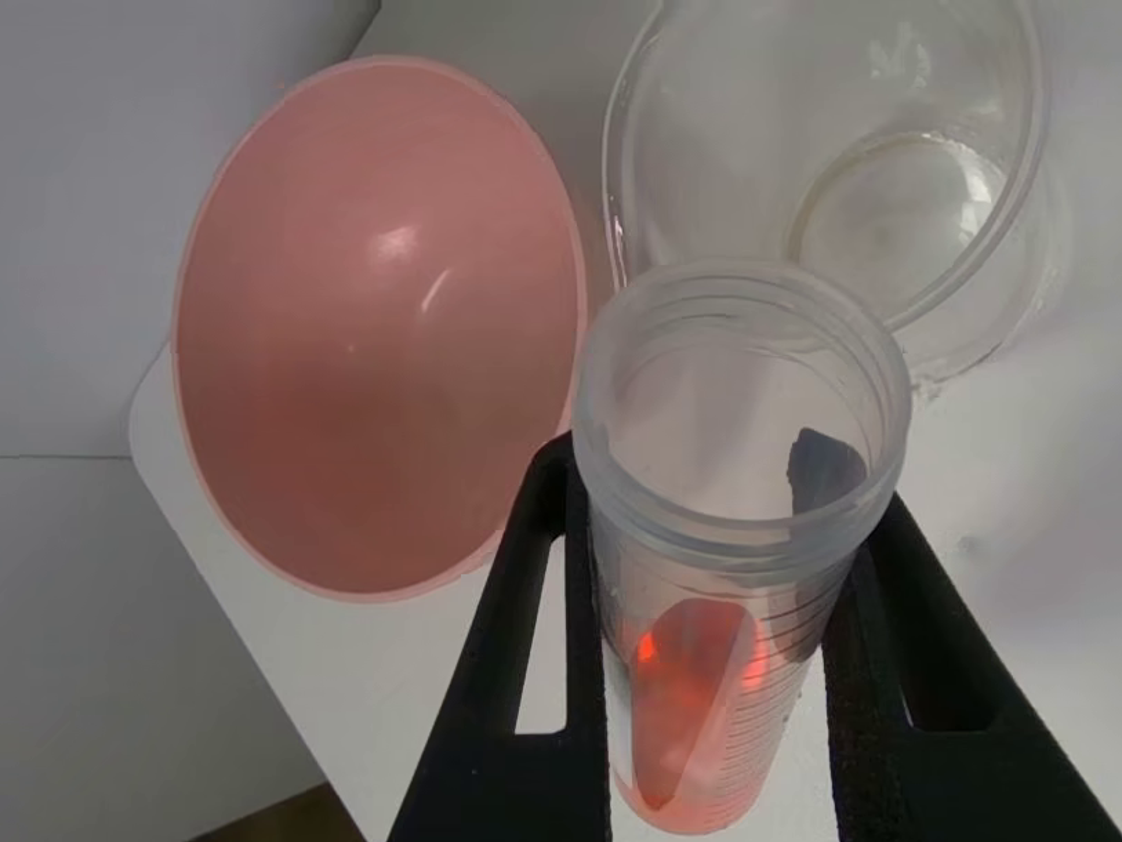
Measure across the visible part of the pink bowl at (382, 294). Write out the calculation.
Real size ≈ 14.7 cm
Opposite edges: (320, 591), (433, 64)
Size in the image = √((433 − 320)² + (591 − 64)²) = 539 px
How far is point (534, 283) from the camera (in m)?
0.296
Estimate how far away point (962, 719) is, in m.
0.083
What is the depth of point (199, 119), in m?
0.323
